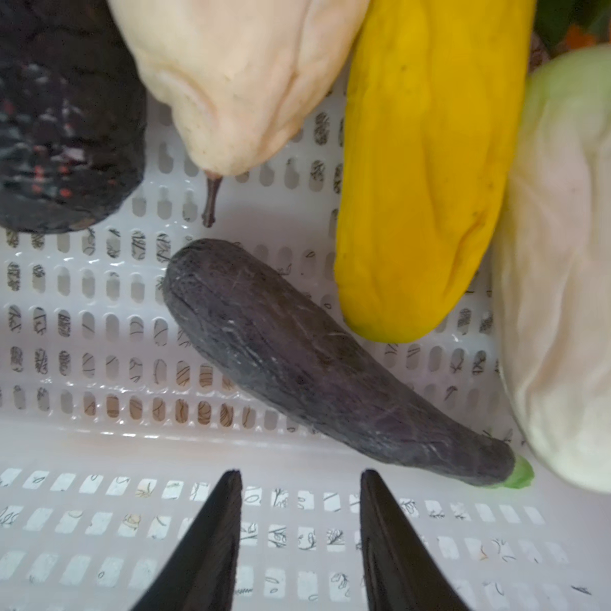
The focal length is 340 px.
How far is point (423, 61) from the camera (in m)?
0.086
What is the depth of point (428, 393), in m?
0.152
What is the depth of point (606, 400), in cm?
10.3
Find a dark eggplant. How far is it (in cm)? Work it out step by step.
Location: (319, 369)
Opposite edges: (168, 263), (459, 480)
Span in pixels = √((459 − 168)² + (480 − 263)²) = 363 px
Actual span ≈ 13.4 cm
Depth = focal length × actual span / span in pixels = 340 × 13.4 / 363 = 12.6 cm
